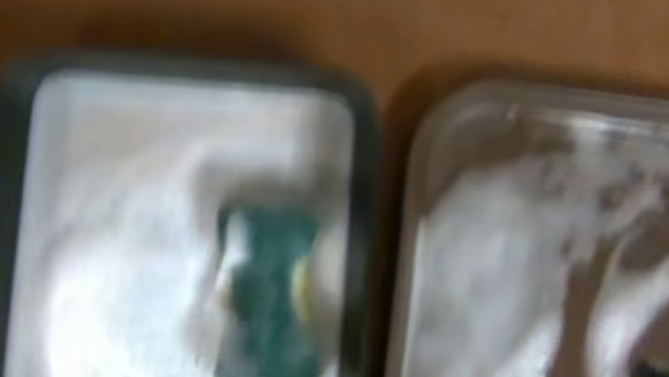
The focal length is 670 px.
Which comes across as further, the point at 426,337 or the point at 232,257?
the point at 426,337

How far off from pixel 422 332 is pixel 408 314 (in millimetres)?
12

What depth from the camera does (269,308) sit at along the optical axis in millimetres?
319

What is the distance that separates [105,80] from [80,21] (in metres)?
0.04

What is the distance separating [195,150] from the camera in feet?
1.14

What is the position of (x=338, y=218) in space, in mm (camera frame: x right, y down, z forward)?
(2, 16, 354)

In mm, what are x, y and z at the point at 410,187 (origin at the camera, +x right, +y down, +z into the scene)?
(39, -1, 354)

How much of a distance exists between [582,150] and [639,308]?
9.0 centimetres

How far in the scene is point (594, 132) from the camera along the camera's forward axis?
0.37 m

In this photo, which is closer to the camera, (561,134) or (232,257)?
(232,257)

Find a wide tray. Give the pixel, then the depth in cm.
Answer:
[412,312], 35.6 cm

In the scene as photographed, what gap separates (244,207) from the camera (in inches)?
12.49

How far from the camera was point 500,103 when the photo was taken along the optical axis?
36.2 cm

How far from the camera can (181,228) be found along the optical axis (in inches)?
13.64

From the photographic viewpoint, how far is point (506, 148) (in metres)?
0.36

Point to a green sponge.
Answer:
[269, 296]

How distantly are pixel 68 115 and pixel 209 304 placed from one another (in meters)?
0.12

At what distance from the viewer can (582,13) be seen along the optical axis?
0.37m
